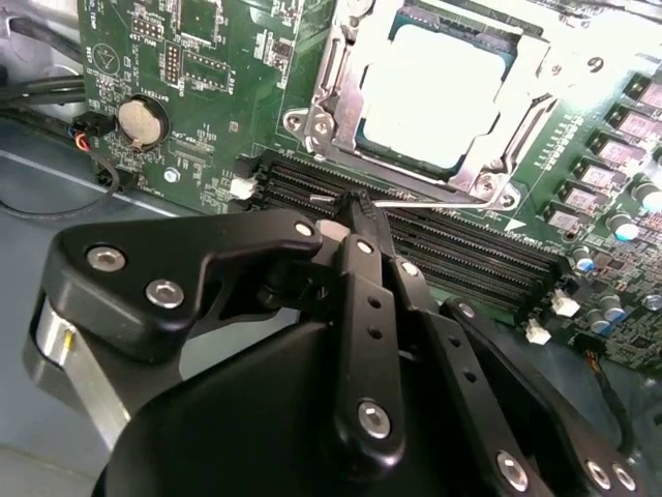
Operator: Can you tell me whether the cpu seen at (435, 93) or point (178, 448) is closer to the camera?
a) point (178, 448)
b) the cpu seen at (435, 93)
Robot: a
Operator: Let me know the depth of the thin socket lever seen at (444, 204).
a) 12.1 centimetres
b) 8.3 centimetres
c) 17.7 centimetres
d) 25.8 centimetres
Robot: c
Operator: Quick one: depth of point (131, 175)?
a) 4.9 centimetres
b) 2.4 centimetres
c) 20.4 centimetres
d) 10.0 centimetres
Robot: c
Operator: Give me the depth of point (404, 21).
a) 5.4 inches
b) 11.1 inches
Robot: a
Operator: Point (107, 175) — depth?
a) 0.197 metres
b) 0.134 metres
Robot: a
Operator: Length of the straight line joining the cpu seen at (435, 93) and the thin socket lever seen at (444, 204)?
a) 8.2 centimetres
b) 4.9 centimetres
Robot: b
